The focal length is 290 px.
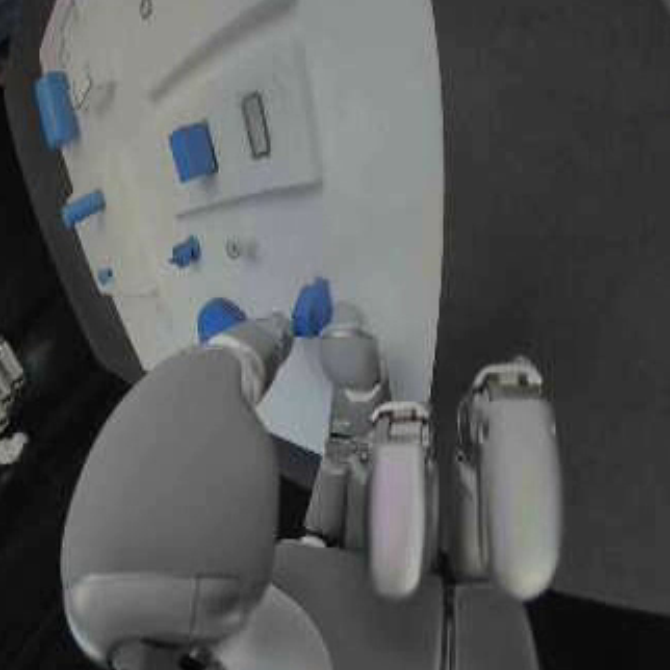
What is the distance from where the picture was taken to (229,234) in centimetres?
16.7

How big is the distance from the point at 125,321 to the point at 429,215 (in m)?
0.408

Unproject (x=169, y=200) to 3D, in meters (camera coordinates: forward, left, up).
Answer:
(0.171, 0.112, 0.079)

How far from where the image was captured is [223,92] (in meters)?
0.114

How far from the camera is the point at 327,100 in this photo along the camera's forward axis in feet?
0.347

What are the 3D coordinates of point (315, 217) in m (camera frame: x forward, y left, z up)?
(0.135, 0.009, 0.046)

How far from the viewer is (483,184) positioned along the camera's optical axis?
9.7 cm

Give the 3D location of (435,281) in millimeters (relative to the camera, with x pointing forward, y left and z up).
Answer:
(123, -45, 19)

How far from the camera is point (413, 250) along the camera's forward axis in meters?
0.122

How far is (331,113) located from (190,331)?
0.705ft

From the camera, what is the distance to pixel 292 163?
120 mm

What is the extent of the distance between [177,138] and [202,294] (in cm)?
11.5

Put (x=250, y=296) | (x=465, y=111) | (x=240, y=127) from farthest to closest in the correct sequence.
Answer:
(x=250, y=296) > (x=240, y=127) > (x=465, y=111)

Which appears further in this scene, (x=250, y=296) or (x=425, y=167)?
(x=250, y=296)

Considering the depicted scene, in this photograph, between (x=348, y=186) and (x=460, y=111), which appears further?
(x=348, y=186)

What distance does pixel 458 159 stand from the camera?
0.318 ft

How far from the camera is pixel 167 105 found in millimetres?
135

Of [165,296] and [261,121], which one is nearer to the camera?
[261,121]

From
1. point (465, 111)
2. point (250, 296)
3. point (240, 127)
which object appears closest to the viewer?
point (465, 111)

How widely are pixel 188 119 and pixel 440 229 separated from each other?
0.138 meters

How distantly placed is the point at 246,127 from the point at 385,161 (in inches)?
2.58

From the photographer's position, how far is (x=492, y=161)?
0.301ft

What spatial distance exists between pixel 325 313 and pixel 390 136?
0.075 meters
